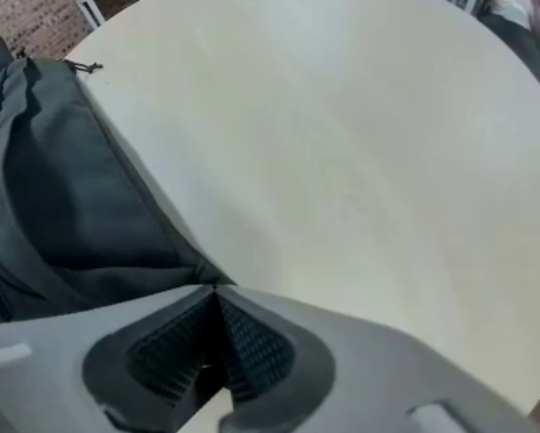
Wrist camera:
deeper of pixel (378, 225) and pixel (148, 101):
Pixel (148, 101).
closer: pixel (385, 199) or pixel (110, 25):
Pixel (385, 199).
nearest to cam (pixel (332, 17)|pixel (343, 132)):
Pixel (343, 132).
pixel (282, 136) camera range:
15.4 cm.
distance pixel (110, 25) to pixel (148, 101):
39.8 cm.
Distance (pixel (378, 225), pixel (343, 132)):
7.4 cm.
